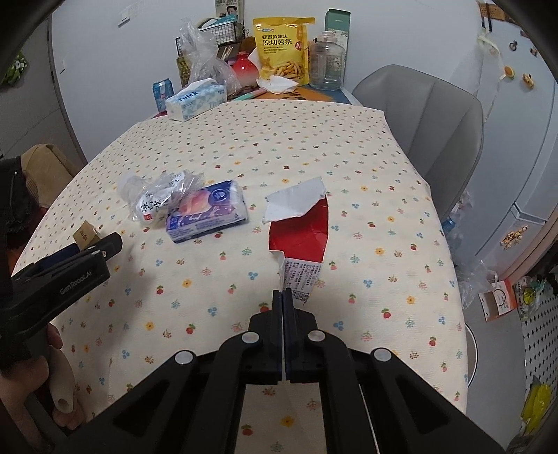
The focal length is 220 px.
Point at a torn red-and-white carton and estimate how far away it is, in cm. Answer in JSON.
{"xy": [297, 210], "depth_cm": 12.3}
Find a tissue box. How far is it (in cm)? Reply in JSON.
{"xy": [200, 96], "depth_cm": 40.4}
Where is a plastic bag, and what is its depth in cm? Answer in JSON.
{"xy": [208, 68], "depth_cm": 46.9}
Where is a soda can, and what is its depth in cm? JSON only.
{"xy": [163, 90], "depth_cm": 47.7}
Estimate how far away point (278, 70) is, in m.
0.561
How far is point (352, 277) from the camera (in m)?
0.159
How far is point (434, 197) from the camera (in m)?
0.526
